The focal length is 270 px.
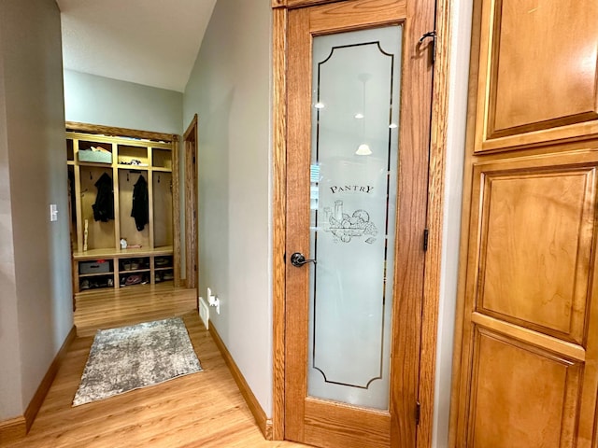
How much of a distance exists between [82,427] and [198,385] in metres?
0.64

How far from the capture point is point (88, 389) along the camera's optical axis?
185 cm

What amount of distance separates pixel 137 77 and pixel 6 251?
3087mm

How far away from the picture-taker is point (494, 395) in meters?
1.04

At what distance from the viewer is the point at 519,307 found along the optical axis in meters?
0.96

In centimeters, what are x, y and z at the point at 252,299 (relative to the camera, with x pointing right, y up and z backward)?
(-28, -45, -164)

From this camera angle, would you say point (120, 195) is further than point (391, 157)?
Yes

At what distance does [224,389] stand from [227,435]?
0.40 metres

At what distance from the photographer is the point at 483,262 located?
1.06 m

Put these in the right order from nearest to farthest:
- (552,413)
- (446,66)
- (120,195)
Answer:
(552,413) → (446,66) → (120,195)

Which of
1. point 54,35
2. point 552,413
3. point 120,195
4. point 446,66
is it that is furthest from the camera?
point 120,195

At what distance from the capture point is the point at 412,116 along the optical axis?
1176mm

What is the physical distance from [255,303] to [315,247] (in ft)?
1.76

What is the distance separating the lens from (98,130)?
3568 millimetres

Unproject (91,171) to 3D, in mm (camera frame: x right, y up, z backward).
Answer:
(-3116, 791, -4102)

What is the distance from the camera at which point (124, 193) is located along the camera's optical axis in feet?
14.2

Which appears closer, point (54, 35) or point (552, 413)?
point (552, 413)

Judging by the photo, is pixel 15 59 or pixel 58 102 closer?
pixel 15 59

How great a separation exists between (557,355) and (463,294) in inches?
12.6

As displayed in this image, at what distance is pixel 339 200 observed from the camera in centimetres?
134

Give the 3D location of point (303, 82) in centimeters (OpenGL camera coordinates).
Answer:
(2, 68, -131)

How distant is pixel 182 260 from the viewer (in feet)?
13.5

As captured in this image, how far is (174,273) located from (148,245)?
84 cm
